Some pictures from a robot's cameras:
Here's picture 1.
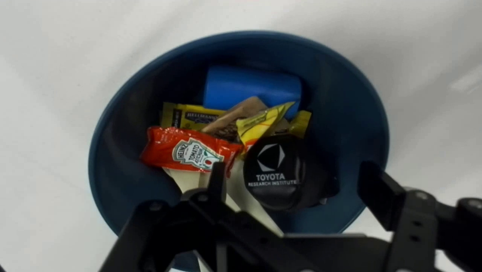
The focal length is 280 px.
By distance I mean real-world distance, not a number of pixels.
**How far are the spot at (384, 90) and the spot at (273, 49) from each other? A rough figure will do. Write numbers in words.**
one hundred sixteen millimetres

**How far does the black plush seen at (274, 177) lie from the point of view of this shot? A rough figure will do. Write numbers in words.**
one hundred seventy-nine millimetres

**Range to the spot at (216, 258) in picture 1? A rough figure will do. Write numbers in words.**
one hundred four millimetres

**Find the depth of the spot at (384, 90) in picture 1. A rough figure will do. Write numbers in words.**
two hundred eighteen millimetres

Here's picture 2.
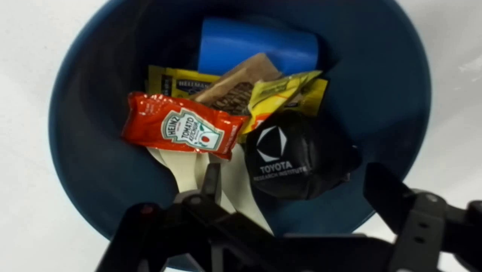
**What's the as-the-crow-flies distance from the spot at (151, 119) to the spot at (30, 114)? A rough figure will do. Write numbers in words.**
ninety millimetres

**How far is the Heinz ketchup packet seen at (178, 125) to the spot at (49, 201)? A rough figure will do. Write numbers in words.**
one hundred forty millimetres

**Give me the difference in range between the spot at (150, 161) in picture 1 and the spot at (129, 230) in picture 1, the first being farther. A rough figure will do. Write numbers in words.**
eighty-eight millimetres

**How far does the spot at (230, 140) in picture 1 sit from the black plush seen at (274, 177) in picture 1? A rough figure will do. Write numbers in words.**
thirty-seven millimetres

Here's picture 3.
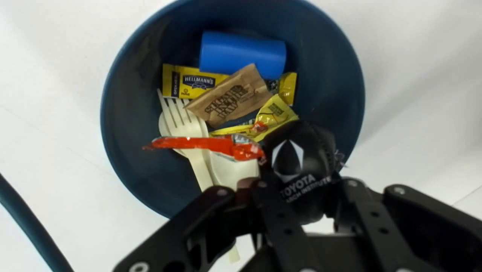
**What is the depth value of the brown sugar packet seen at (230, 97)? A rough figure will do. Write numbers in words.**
two hundred four millimetres

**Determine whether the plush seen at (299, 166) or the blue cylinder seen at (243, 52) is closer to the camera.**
the plush

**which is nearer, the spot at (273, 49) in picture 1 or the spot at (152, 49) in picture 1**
the spot at (273, 49) in picture 1

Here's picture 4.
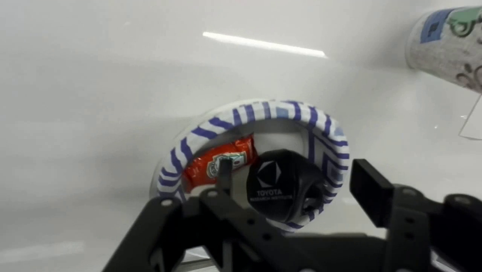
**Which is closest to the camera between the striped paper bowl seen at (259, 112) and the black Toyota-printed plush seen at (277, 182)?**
the striped paper bowl

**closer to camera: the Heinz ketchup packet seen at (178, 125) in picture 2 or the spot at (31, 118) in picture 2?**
the Heinz ketchup packet seen at (178, 125) in picture 2

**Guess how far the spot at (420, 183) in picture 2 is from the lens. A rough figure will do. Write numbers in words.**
two hundred fifty-nine millimetres

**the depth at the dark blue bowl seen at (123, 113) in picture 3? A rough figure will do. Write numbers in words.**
one hundred seventy-nine millimetres

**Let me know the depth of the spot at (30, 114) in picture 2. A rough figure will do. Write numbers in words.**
one hundred seventy millimetres

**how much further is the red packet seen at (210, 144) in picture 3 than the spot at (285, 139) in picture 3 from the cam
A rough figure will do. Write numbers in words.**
twenty-five millimetres

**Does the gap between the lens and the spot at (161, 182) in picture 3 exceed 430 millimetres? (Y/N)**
N

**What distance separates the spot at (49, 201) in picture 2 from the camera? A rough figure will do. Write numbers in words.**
two hundred nine millimetres

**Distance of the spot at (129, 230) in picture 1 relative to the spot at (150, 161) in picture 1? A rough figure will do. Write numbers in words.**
ninety-three millimetres

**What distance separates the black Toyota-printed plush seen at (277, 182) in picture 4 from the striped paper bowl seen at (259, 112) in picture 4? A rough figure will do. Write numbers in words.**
seventy-three millimetres

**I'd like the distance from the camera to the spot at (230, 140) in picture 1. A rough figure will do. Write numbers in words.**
one hundred eighty-three millimetres

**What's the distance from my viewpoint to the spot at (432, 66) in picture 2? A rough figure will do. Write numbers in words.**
one hundred ninety-two millimetres

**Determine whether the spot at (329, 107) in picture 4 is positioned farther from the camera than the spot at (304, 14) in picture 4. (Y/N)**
Y

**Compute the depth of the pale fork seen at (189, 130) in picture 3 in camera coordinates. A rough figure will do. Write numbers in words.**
two hundred twelve millimetres

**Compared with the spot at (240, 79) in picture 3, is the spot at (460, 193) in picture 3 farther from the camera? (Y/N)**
Y

